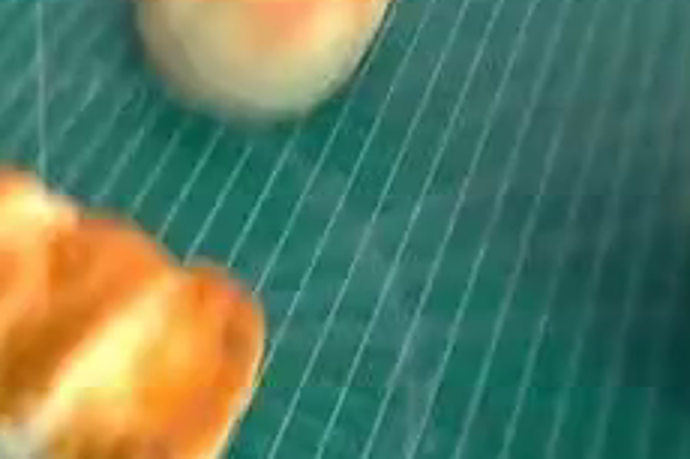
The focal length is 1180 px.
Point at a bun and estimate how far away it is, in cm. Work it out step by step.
Pixel: (256, 31)
Opposite edges: (143, 33), (383, 20)
Size in pixels = sqrt((383 - 143)**2 + (33 - 20)**2) = 240 px
Real size ~ 6.5 cm
Distance from the camera = focal length * real size / size in pixels = 1180 * 6.5 / 240 = 32.0 cm
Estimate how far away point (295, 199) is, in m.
0.31
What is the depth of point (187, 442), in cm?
21.4
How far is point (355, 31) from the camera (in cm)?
31.2
